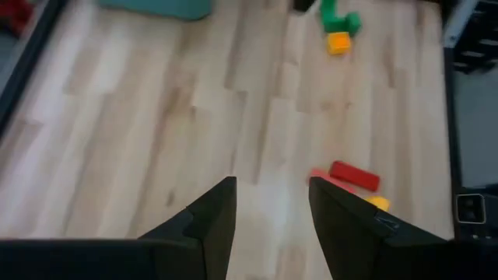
To bring the long red block at [343, 171] to the teal bin at [196, 12], is the motion to the right or to the left in the image?
[A] right
[B] left
-> [B]
up or down in the image to move the gripper toward the teal bin at [196, 12]?
[A] down
[B] up
-> [B]
Moving forward 100 mm, would the gripper's fingertips go farther than the long red block at [343, 171]?
[A] No
[B] Yes
-> [A]
Moving the teal bin at [196, 12] toward the long red block at [343, 171]: up or down, as seen in the picture?
[A] up
[B] down
-> [B]
Moving forward 200 mm, would the gripper's fingertips stop short of the teal bin at [196, 12]?
[A] Yes
[B] No
-> [A]
